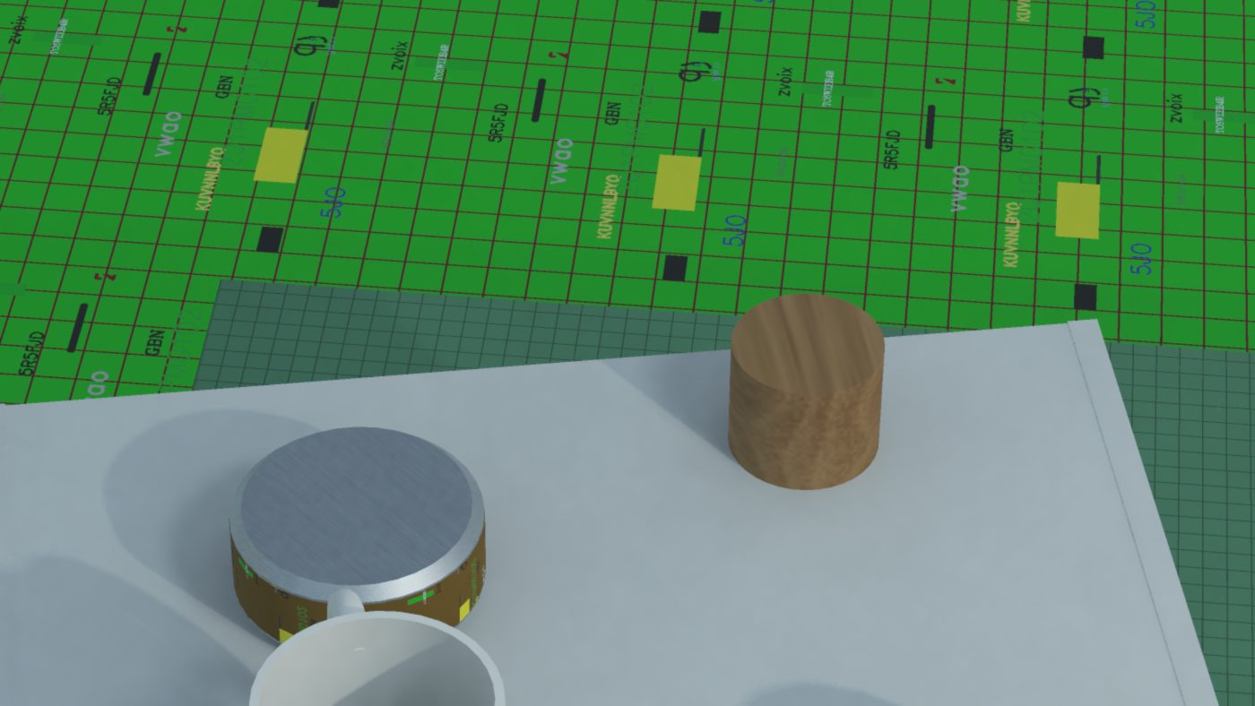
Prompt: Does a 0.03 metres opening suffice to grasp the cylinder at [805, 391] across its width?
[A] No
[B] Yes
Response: A

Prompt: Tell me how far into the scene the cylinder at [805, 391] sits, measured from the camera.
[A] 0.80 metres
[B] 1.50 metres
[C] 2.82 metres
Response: B

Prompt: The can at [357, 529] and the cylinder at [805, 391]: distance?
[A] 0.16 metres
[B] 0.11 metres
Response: A

